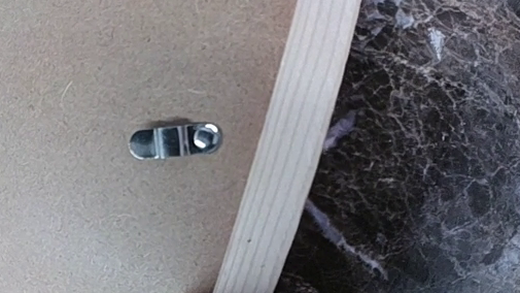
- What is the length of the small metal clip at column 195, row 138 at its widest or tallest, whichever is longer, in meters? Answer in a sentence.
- Along its longest axis, the small metal clip at column 195, row 138 measures 0.026 meters.
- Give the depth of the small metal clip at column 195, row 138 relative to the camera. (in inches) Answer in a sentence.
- The range from the camera to the small metal clip at column 195, row 138 is 3.6 inches.
